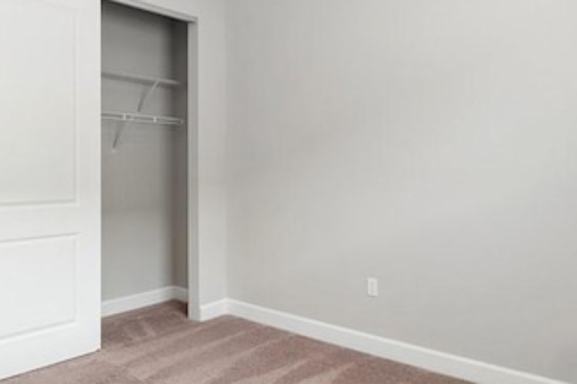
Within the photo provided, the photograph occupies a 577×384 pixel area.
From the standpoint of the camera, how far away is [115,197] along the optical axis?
13.3 ft

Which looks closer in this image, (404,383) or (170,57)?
(404,383)

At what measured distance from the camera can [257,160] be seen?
3891 mm

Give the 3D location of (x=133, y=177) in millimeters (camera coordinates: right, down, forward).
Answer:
(-1345, -126, 4179)

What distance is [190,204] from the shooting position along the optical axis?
3.95 m

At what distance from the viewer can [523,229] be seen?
272 cm

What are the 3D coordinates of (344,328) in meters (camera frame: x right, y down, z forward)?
(0.36, 0.92, 3.44)

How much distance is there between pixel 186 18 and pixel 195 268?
1.98 metres

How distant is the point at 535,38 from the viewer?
2.65 meters

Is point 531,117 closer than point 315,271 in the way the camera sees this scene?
Yes

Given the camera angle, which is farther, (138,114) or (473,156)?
(138,114)

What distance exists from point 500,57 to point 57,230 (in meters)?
2.78

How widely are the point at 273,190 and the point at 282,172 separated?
16 cm

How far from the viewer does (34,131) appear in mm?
2879

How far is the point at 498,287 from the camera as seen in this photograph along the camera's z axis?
282cm

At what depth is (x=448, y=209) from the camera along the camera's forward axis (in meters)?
2.96

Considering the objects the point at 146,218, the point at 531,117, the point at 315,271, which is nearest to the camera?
the point at 531,117

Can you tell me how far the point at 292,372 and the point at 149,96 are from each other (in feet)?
8.57

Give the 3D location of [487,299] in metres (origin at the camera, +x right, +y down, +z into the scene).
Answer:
(1.08, 0.59, 2.85)

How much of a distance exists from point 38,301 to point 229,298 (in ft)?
5.22

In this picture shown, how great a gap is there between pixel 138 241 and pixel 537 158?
10.1ft

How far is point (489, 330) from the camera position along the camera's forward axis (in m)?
2.85

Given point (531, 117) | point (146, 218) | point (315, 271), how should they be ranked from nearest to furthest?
1. point (531, 117)
2. point (315, 271)
3. point (146, 218)
